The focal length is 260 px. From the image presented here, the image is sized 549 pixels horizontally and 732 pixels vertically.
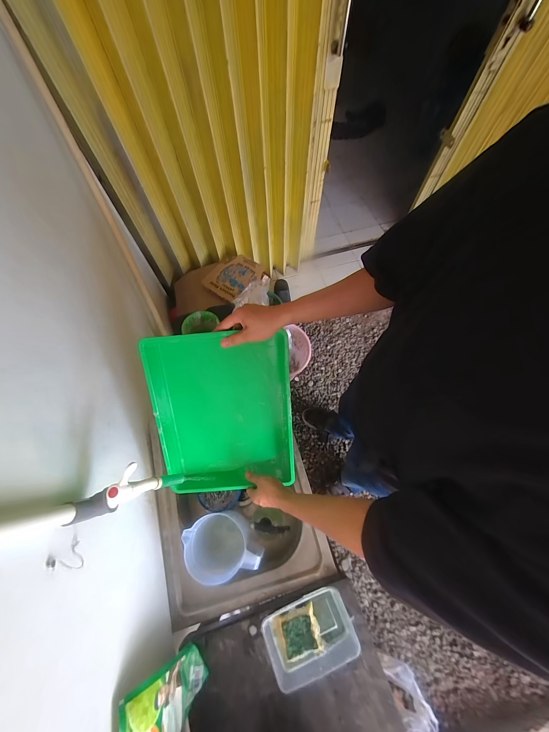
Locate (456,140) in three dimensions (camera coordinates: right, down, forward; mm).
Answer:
(881, -1096, 1264)

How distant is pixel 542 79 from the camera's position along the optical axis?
1096mm

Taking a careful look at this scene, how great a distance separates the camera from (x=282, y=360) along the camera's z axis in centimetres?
60.4

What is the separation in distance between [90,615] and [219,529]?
354 millimetres

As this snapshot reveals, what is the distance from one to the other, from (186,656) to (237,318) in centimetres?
65.7

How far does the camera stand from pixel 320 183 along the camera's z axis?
1322 mm

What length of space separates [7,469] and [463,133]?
1.968 metres

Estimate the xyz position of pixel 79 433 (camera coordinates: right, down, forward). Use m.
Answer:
(-0.370, 0.128, 0.494)

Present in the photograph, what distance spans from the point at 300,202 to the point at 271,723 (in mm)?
1950

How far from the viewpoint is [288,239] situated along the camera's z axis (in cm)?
167.6

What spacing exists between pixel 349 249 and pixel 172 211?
3.852 ft

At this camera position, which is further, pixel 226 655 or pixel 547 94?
pixel 547 94

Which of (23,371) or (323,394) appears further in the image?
(323,394)

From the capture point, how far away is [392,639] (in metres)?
1.072

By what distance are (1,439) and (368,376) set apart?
589 millimetres

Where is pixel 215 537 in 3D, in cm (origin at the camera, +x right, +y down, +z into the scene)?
(-16.0, 46.7, 70.8)

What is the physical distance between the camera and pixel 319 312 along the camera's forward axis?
0.481 m

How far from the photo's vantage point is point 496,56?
99.8cm

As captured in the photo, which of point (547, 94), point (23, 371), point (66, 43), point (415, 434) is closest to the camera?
point (23, 371)

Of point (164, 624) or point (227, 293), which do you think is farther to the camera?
point (227, 293)

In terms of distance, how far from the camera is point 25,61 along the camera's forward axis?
0.716 m

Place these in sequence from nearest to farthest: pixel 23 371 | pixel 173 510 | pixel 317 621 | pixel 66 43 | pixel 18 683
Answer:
1. pixel 18 683
2. pixel 23 371
3. pixel 317 621
4. pixel 173 510
5. pixel 66 43

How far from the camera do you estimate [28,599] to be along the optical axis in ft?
1.040
